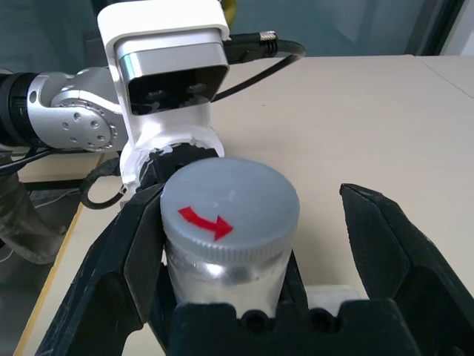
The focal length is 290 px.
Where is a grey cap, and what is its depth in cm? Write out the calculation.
Pixel: (231, 209)
Edges: (161, 210), (298, 210)
Size in the image = 298 - 161 = 137 px
Actual size ≈ 4.7 cm
Depth = focal length · actual size / size in the image = 290 · 4.7 / 137 = 9.9 cm
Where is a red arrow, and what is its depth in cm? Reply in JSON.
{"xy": [219, 228], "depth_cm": 9.4}
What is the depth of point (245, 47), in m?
0.152
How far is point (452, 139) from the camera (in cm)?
37.0
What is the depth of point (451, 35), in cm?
107.3
